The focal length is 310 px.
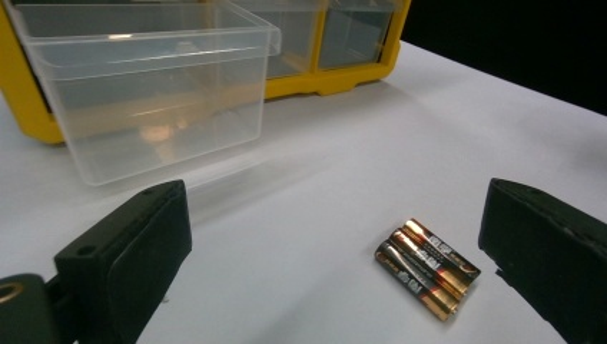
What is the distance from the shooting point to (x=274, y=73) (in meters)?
0.32

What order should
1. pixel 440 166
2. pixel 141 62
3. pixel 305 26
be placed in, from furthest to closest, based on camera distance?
1. pixel 305 26
2. pixel 440 166
3. pixel 141 62

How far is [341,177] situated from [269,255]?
0.313 feet

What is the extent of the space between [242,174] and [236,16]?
10.9 centimetres

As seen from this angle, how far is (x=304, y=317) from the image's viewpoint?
156 millimetres

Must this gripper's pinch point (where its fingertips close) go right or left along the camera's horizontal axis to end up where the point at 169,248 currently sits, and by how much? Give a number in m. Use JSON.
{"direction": "left", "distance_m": 0.044}

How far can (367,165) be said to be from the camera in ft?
0.88

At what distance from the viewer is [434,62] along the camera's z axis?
538 mm

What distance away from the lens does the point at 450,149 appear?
30.9cm

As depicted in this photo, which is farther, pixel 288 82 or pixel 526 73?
pixel 526 73

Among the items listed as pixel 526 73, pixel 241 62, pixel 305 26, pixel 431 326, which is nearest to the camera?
pixel 431 326

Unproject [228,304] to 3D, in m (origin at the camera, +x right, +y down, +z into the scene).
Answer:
(-0.038, 0.066, 0.155)

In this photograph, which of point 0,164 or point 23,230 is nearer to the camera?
point 23,230

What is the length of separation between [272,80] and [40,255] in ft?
0.77

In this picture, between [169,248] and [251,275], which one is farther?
[251,275]

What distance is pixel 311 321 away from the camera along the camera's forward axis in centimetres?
15.5

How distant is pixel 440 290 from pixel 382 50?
33.1 cm

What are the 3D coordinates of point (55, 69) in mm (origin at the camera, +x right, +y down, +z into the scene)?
(-97, -40, 121)

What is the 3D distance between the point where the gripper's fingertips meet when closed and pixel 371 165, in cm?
16.3

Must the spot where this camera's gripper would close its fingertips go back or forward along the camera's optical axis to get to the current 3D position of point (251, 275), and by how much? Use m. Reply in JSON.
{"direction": "forward", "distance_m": 0.056}

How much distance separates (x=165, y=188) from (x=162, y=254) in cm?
1.8

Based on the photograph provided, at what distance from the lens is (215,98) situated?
188 mm

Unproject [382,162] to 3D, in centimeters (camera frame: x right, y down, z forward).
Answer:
(7.0, -0.8, 27.4)

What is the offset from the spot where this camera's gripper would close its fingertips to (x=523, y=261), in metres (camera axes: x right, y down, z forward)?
(0.045, 0.015, -0.037)

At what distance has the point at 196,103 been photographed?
0.18 metres

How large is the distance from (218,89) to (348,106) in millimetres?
198

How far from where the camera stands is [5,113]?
0.815 ft
